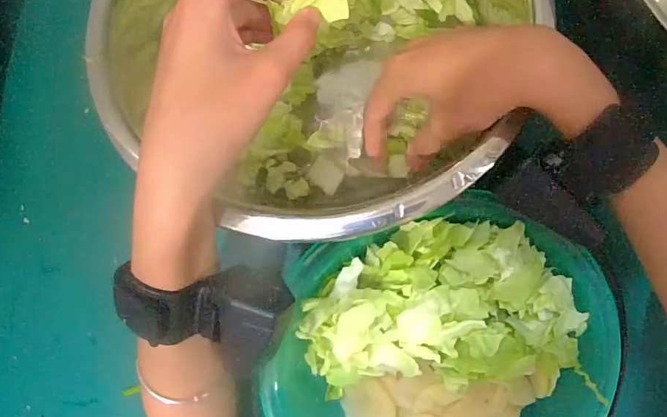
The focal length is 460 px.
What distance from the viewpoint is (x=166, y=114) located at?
186 mm

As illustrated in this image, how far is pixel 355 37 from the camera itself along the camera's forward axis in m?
0.34

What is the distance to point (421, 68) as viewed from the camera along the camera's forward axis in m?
0.23

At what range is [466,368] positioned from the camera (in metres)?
0.27

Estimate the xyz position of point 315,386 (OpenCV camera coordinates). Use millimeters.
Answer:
(-16, 140, 340)

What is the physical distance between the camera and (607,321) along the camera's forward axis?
260 mm

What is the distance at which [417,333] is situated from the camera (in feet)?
0.85

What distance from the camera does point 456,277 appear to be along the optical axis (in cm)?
27.4

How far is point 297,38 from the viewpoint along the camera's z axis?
203 mm

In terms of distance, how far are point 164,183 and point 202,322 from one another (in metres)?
0.08

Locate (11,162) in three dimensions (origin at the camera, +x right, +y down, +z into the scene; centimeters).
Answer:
(-34.5, -4.0, 39.5)

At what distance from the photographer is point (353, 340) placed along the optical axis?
10.37 inches

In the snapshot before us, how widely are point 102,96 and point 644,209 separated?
31.6cm

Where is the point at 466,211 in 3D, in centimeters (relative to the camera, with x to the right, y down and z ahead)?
(8.1, 0.2, 27.0)
